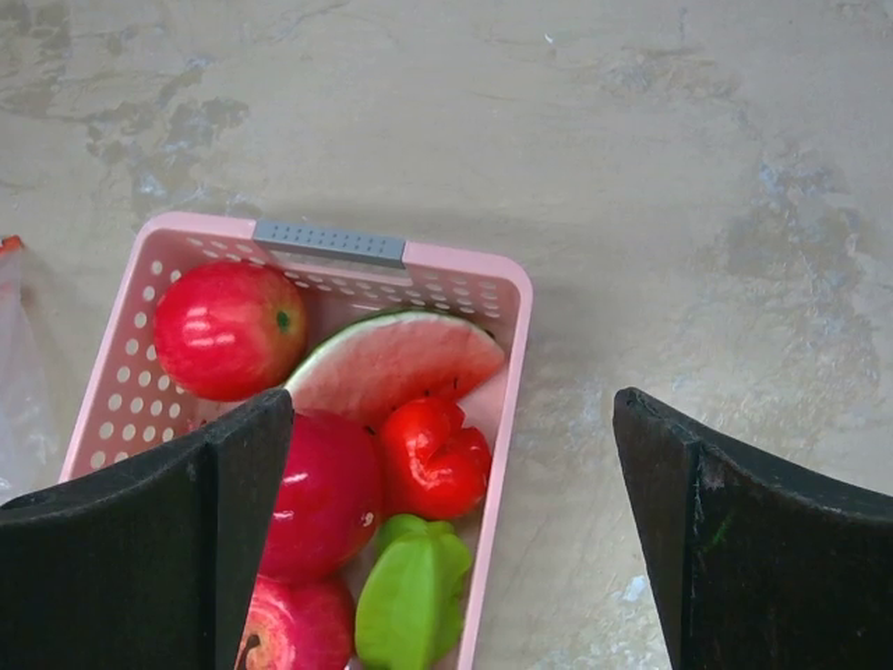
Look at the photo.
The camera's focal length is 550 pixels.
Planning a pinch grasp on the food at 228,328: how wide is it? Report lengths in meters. 0.077 m
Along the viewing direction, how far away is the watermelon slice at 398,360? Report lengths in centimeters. 29.0 cm
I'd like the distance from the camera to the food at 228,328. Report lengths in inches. 10.7 in
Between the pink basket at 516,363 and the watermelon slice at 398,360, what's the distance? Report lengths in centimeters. 7.3 cm
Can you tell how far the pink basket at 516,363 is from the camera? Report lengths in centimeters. 24.5 cm
